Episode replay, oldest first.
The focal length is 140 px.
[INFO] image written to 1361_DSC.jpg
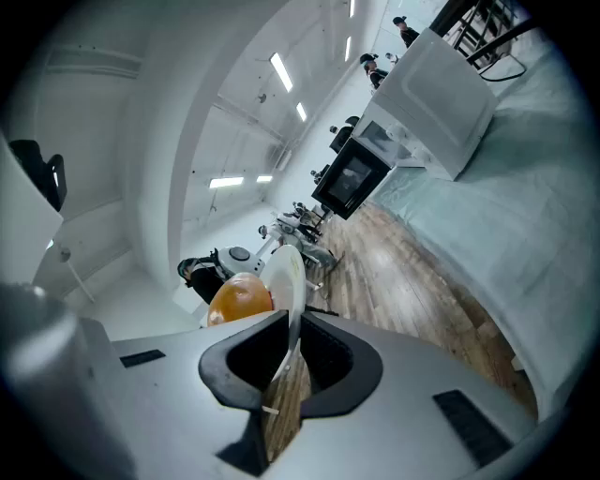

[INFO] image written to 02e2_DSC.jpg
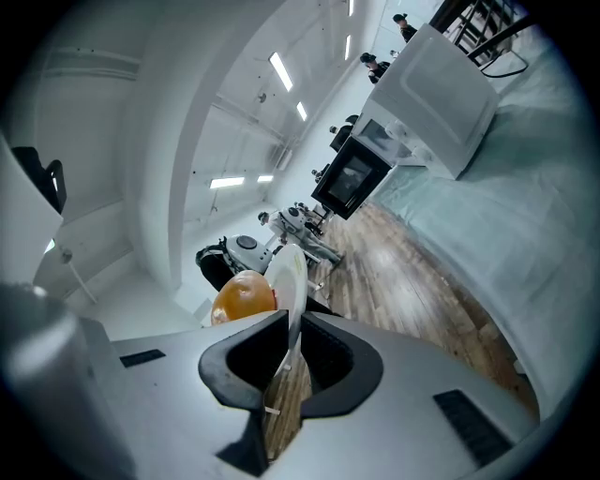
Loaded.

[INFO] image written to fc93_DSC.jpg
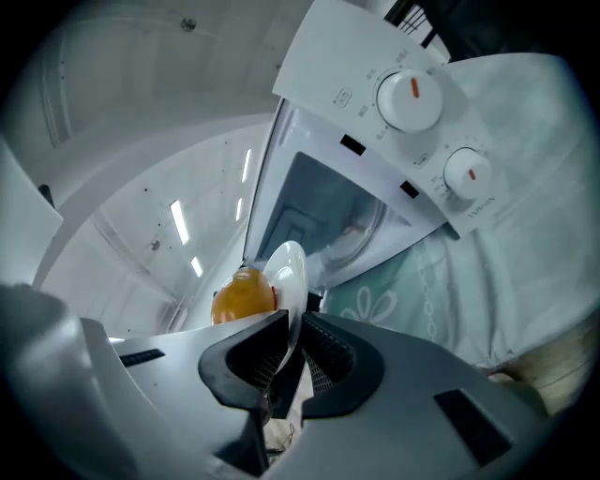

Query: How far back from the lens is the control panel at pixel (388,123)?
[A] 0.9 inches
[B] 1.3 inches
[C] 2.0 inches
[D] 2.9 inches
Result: [D]
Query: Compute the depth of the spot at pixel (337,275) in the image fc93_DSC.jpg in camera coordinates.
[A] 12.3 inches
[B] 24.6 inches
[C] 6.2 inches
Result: [A]
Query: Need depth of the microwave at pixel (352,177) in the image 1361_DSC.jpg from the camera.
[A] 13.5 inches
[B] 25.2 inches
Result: [B]
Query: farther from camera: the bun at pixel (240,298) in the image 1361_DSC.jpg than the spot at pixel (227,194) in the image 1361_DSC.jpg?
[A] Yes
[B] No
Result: [B]
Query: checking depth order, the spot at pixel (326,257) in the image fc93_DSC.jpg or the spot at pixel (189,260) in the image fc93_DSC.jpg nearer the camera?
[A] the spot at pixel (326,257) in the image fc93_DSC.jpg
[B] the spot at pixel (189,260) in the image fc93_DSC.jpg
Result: [A]
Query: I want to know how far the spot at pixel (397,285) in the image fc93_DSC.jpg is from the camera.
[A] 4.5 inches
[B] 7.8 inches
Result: [B]
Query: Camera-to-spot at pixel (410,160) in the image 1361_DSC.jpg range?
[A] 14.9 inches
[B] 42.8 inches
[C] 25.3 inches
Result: [A]
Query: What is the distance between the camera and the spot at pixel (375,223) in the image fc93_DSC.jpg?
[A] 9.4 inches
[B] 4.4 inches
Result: [A]
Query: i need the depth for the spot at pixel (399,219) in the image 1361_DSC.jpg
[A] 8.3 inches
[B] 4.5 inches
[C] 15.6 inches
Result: [C]
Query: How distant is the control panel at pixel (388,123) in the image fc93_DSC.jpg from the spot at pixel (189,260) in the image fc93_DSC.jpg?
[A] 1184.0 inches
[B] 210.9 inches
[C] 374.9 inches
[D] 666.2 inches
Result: [B]
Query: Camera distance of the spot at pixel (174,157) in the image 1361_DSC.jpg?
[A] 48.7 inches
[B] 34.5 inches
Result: [B]
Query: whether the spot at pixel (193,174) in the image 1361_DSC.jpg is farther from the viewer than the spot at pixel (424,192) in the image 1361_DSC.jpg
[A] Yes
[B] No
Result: [A]
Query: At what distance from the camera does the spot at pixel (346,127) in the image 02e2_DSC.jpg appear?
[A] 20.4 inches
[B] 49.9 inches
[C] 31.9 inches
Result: [B]
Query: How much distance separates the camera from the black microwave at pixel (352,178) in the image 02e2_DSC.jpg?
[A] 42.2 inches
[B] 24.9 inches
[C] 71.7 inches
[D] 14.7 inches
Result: [B]
